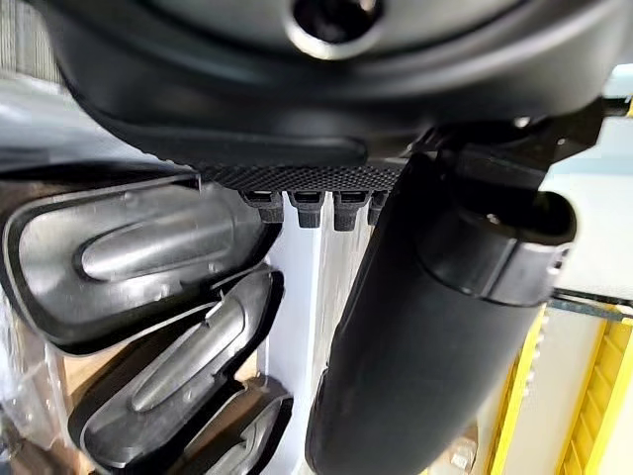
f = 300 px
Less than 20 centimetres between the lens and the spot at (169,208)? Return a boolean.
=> false
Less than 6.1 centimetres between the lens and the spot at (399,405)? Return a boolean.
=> false
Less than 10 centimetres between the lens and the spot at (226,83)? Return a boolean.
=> true
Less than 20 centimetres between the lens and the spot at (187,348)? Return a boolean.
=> false
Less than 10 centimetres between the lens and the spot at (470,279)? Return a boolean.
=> true
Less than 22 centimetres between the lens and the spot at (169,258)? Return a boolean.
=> false
